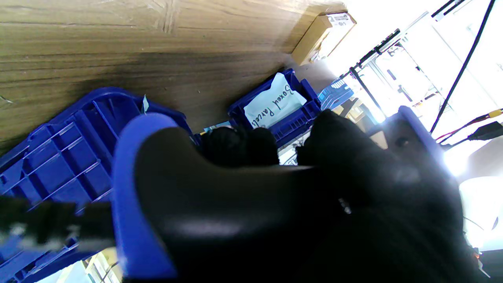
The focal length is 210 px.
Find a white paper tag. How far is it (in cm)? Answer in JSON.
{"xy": [276, 102], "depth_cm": 50.9}
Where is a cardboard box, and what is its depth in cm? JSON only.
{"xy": [331, 26], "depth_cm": 40.3}
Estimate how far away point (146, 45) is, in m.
0.239
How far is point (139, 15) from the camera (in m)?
0.206
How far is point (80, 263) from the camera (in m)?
0.377
